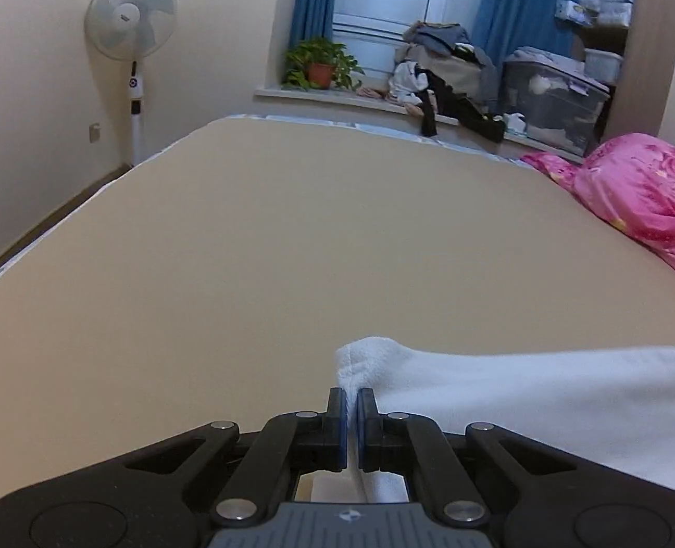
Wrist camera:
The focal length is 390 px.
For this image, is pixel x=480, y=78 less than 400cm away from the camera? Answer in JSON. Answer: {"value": true}
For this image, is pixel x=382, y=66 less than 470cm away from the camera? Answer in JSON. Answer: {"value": true}
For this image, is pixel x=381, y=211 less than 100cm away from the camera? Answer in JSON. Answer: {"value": true}
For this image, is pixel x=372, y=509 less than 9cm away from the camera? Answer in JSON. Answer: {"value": true}
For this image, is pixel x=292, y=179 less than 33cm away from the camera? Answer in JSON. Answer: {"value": false}
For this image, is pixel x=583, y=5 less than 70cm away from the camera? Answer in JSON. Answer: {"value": false}
